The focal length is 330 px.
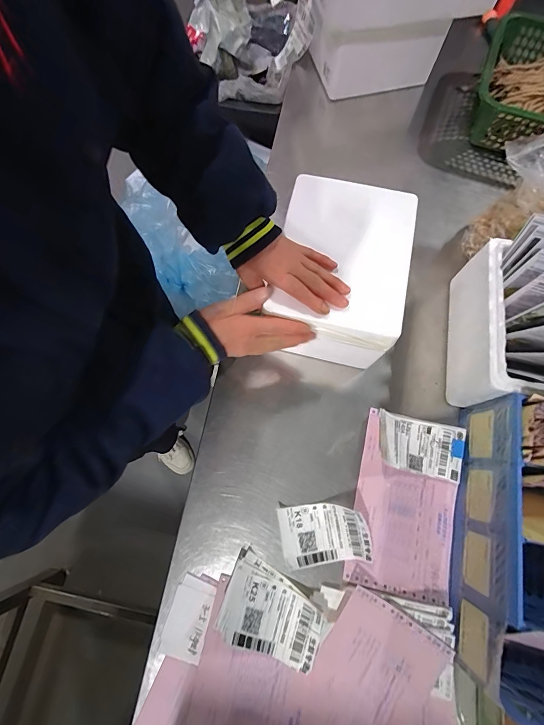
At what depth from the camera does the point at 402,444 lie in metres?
0.486

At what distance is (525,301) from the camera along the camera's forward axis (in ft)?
1.419

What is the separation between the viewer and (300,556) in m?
0.441

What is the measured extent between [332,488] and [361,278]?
29.6 centimetres

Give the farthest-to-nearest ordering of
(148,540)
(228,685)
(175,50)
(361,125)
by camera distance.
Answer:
(148,540) > (361,125) > (228,685) > (175,50)

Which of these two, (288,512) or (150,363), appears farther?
(288,512)

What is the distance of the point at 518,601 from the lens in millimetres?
325

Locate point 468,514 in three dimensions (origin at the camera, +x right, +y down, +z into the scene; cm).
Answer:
(25.9, 20.1, 43.4)

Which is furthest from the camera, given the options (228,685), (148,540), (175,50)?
(148,540)

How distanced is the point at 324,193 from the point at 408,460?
398mm

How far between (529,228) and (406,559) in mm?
468

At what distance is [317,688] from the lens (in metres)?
0.403

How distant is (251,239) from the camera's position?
1.254ft

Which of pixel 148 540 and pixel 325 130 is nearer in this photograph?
pixel 325 130

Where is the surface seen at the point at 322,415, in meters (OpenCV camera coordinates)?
(0.079, 0.083, 0.513)

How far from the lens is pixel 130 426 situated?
35.6 cm

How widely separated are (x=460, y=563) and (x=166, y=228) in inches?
38.63

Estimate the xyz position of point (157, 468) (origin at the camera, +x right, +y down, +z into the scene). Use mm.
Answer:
(-426, 393, 1224)

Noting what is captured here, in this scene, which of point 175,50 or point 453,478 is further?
point 453,478

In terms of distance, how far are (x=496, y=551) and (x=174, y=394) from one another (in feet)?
1.324

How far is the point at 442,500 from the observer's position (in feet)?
1.546

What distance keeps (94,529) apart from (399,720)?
3.612 feet

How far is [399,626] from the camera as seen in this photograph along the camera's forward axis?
1.345ft
